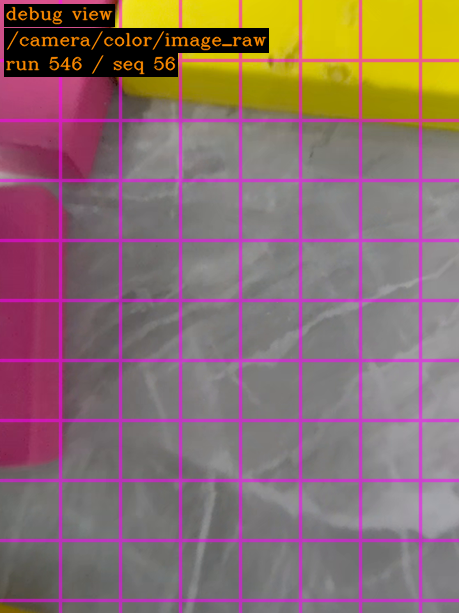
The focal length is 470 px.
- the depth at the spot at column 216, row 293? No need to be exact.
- 4 inches
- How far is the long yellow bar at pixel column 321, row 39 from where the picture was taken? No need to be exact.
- 4 inches
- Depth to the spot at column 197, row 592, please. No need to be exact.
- 4 inches
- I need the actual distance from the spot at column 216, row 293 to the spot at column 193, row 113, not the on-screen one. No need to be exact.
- 2 inches
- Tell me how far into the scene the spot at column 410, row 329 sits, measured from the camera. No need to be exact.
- 4 inches
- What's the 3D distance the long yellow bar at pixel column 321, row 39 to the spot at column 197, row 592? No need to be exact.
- 5 inches
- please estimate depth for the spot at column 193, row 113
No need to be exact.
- 5 inches
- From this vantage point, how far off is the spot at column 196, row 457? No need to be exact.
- 4 inches
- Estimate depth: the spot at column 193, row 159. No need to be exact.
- 5 inches
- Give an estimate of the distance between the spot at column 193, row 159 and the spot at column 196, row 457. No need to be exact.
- 3 inches
